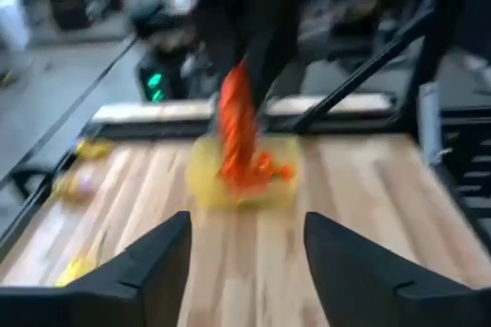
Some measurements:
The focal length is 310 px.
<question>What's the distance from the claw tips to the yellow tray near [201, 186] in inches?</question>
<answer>16</answer>
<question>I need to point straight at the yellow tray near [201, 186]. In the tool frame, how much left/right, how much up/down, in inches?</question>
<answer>2 to the left / 6 down</answer>
